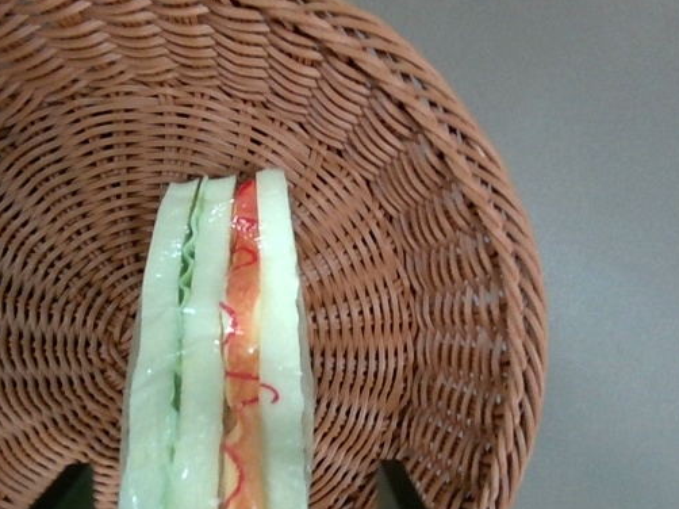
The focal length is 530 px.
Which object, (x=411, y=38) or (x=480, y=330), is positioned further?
(x=411, y=38)

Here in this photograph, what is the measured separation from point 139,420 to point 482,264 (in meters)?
0.128

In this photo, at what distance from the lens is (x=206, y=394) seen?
0.465ft

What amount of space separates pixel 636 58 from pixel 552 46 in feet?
0.130

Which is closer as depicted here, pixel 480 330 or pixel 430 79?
pixel 430 79

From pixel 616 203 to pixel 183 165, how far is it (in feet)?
0.650

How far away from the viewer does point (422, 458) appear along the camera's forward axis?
22.6 centimetres

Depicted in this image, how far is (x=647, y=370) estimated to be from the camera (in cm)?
26.7

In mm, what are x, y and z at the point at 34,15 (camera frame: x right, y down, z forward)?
(-102, -80, 171)

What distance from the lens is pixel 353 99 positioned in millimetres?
192

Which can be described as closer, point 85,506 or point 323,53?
point 85,506

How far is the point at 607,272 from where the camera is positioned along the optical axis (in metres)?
0.258

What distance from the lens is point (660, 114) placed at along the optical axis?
0.251 m

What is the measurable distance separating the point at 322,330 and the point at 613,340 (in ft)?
0.484

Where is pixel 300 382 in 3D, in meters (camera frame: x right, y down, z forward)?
(-0.011, 0.037, 0.151)

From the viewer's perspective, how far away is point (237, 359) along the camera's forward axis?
149mm

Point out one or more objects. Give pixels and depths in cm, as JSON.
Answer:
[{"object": "sandwich", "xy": [218, 345], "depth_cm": 15.1}]

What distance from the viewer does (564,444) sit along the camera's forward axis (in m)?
0.266
